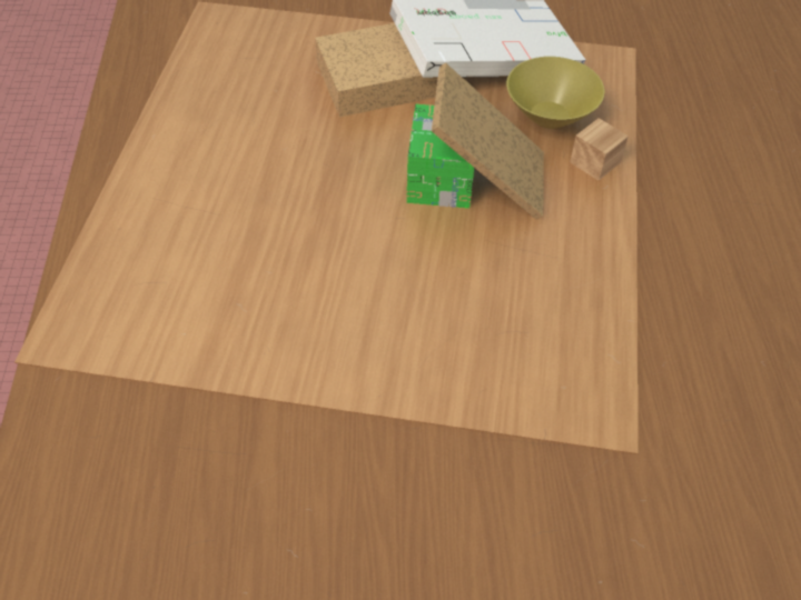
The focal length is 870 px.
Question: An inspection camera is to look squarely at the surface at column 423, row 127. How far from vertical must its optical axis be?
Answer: 0°

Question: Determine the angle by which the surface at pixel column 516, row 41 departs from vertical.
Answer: 78°

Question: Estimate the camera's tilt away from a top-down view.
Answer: 37°

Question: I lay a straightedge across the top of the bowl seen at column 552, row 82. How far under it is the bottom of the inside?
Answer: 3 cm

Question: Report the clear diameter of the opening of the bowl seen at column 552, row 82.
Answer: 8 cm

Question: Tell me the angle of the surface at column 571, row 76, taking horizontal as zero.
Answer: 54°

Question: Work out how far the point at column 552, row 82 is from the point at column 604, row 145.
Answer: 10 cm

